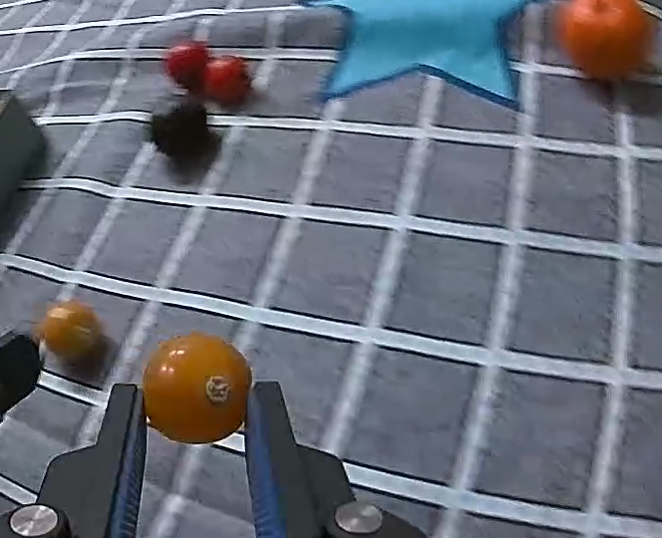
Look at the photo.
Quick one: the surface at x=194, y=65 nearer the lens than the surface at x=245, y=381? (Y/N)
N
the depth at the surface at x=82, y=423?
roughly 18.9 centimeters
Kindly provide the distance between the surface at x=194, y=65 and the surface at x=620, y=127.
roughly 18.3 centimeters
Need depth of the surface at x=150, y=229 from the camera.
roughly 23.0 centimeters
